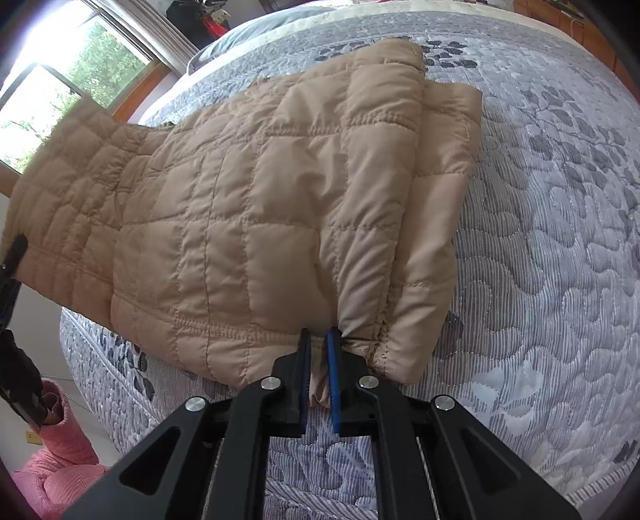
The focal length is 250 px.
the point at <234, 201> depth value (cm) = 12.1
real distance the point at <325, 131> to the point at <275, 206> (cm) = 4.7
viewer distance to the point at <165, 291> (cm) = 13.7
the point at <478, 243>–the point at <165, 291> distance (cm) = 19.2
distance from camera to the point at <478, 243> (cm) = 11.5
